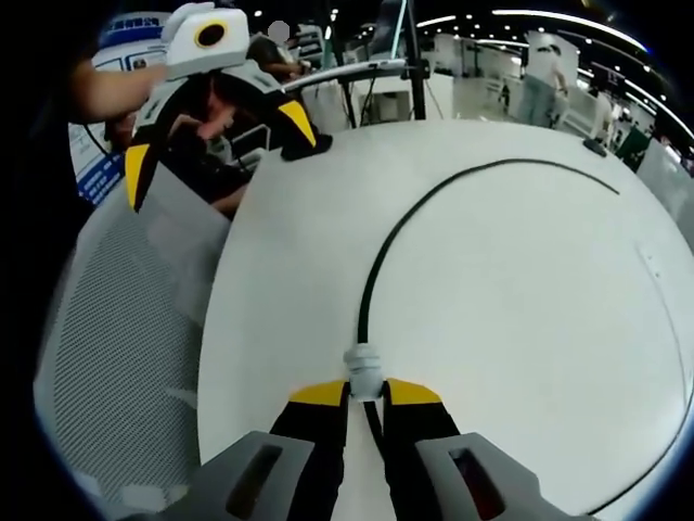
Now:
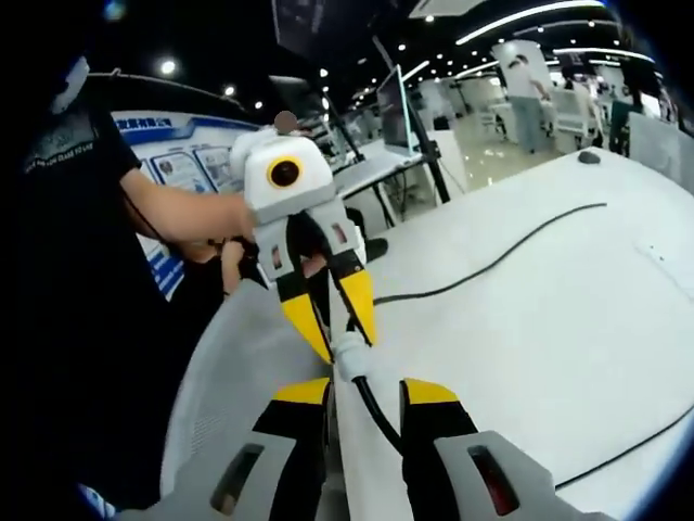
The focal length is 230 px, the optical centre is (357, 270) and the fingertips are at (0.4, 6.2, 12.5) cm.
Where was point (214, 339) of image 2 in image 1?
[95, 229]
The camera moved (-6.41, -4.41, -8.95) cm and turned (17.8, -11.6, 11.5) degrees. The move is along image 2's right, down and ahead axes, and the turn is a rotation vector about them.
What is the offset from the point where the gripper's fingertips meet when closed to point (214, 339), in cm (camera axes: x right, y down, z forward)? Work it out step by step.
Same point in image 1: (95, 229)
Lens distortion: too large to triangulate
Depth: about 27.2 cm
Right of the camera: about -20.4 cm
Down from the camera: about 9.9 cm
From the fingertips = (right, down, depth) - fingertips = (-20.4, 9.9, 27.2) - (0.4, 6.2, 12.5) = (-20.8, 3.7, 14.7) cm
Would closing now pinch that exact spot? no
